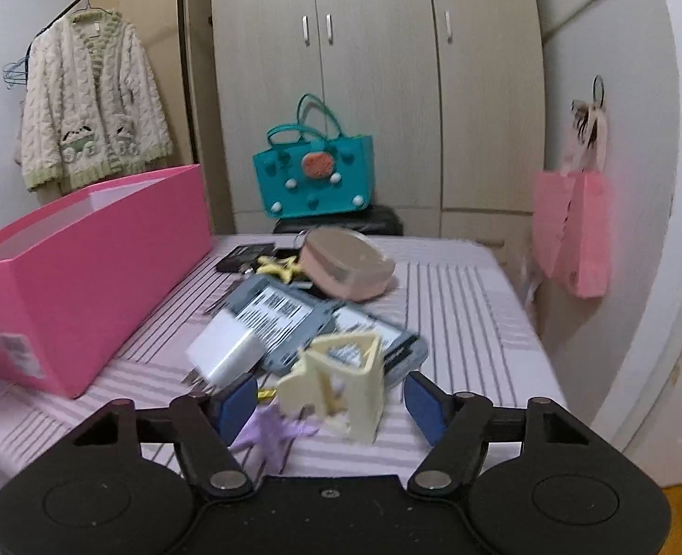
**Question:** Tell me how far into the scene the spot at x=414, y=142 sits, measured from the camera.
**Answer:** 99.4 cm.

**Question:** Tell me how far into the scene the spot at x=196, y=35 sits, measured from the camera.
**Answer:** 102.9 cm.

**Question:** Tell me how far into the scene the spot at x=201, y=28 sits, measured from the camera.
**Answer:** 103.9 cm.

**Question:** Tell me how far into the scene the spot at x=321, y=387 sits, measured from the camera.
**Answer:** 16.1 cm.

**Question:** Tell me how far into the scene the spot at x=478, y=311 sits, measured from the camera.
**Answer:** 27.0 cm.

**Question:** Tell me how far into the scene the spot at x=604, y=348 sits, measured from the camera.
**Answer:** 56.8 cm.

